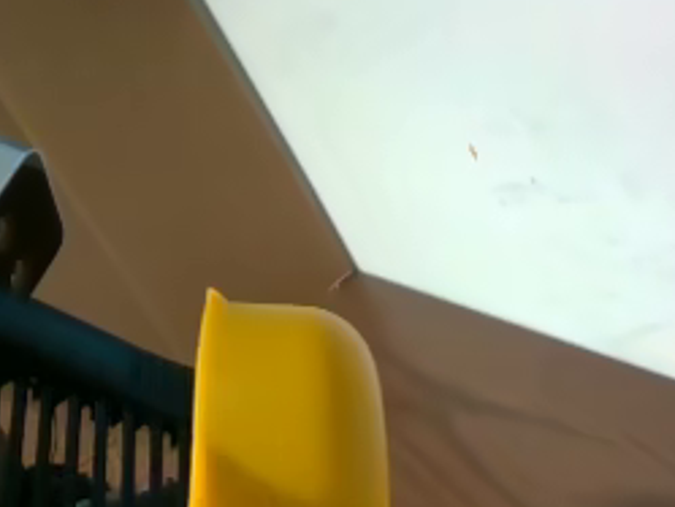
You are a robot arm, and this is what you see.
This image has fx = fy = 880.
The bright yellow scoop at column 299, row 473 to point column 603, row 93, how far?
421 mm.
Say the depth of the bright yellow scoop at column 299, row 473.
119 mm.
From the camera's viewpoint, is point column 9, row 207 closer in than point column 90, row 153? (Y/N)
Y.
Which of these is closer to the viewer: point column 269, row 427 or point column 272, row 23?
Point column 269, row 427.
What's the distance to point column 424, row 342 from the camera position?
791 mm.
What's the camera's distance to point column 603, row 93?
500 mm.
